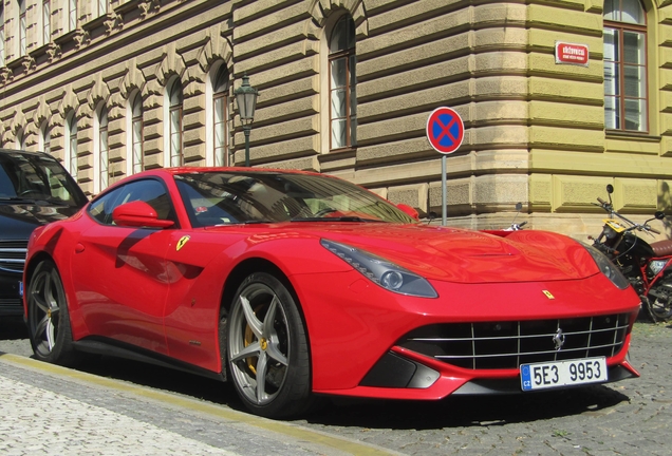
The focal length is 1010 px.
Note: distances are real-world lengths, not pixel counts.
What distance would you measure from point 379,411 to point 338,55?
14119 millimetres

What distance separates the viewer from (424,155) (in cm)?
1589

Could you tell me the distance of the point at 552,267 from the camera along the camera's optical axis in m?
5.03

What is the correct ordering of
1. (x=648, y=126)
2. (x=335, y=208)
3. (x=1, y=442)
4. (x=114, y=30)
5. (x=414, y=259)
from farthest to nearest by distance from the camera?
(x=114, y=30), (x=648, y=126), (x=335, y=208), (x=414, y=259), (x=1, y=442)

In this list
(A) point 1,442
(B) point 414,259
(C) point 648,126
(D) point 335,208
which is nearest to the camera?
(A) point 1,442

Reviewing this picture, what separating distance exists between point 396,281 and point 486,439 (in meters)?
0.81

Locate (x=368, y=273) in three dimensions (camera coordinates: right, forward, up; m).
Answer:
(0.15, 4.60, -0.21)

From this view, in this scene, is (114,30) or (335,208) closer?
(335,208)

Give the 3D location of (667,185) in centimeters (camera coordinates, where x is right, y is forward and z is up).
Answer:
(527, 1600, 68)

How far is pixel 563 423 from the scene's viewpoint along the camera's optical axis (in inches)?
189

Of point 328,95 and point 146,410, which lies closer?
point 146,410

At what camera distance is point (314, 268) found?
187 inches

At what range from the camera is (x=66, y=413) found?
15.2 ft

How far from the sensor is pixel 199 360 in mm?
5453

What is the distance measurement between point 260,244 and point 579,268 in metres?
1.64

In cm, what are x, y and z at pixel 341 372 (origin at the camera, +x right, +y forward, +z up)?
(3, 462, -66)

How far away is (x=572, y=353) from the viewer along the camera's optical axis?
4.76m

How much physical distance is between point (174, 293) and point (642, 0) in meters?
12.9

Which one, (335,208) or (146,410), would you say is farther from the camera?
(335,208)

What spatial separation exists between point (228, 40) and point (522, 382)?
60.4ft

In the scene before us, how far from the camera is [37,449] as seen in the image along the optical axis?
3895mm

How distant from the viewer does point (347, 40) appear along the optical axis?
18.6m

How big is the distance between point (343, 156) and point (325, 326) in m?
13.5
